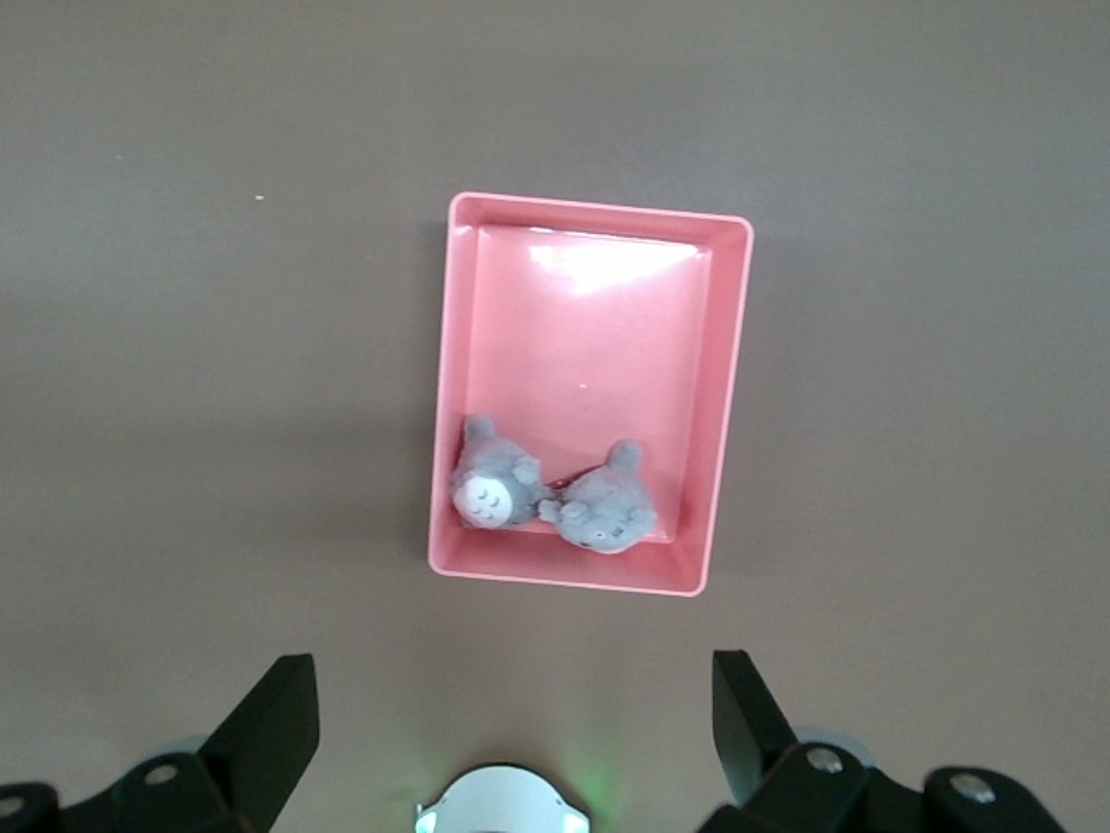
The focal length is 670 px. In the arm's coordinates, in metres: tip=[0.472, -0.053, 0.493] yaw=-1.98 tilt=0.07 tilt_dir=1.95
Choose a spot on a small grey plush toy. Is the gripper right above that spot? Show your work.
Small grey plush toy: pixel (602, 512)
Spot straight below the gripper: (566, 397)
Offset right in the image ≈ 0.033 m
Offset up in the image ≈ -0.093 m
Image right, in the arm's axes = (cos(yaw), sin(yaw)) = (cos(-1.98), sin(-1.98)) = (-0.398, -0.917)
Image up, in the arm's axes = (-sin(yaw), cos(yaw)) = (0.917, -0.398)
Move = offset right × image right + offset up × image up = 0.033 × (-0.398, -0.917) + (-0.093) × (0.917, -0.398) = (-0.098, 0.007) m
New position = tip + move = (0.472, -0.053) + (-0.098, 0.007) = (0.374, -0.046) m
Distance to move = √((-0.098)² + 0.007²) = 0.098 m
Lined up (within 0.02 m)? 0.098 ≥ 0.02, so no
